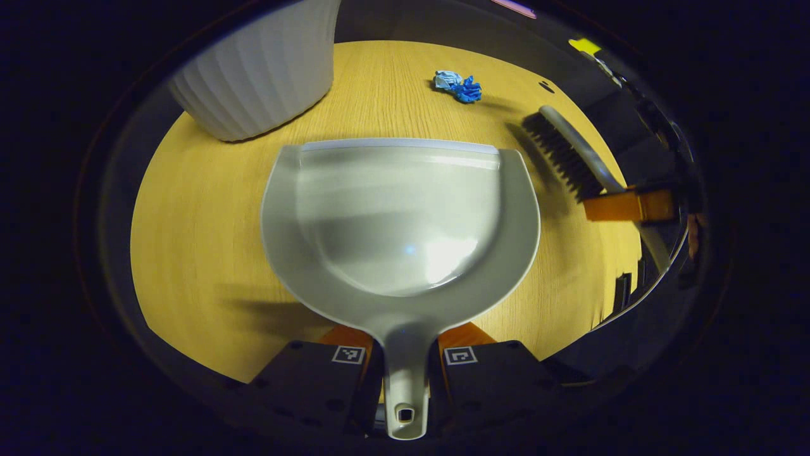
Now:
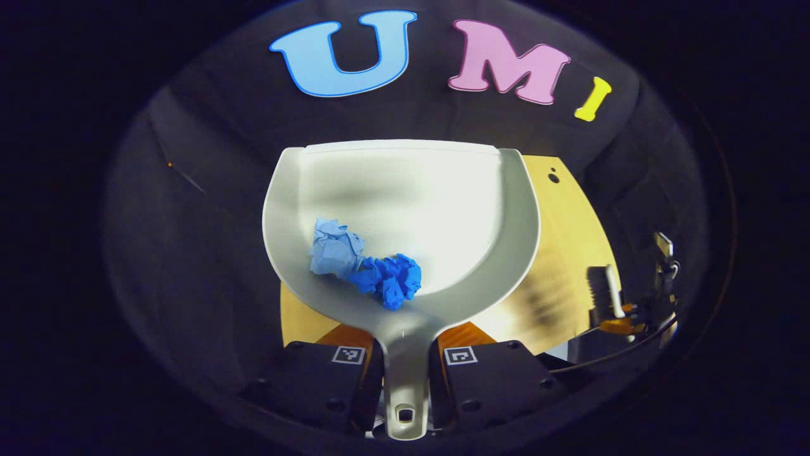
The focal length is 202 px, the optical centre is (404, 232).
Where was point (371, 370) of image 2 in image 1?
on the gripper
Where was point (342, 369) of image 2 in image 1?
on the gripper
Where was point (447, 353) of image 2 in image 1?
on the gripper
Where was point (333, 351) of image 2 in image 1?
on the gripper
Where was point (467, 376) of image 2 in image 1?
on the gripper
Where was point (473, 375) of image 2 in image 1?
on the gripper
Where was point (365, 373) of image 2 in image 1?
on the gripper
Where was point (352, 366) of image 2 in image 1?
on the gripper
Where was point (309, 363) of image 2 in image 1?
on the gripper
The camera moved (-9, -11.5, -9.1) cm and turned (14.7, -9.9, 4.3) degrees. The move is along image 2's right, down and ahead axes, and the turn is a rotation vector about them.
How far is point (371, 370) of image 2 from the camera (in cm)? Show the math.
Match in image 1: it moves with the camera, so can't triangulate
Estimated depth ≈ 6.5 cm
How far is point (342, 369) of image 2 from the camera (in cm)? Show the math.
Match in image 1: it moves with the camera, so can't triangulate
Estimated depth ≈ 5.7 cm
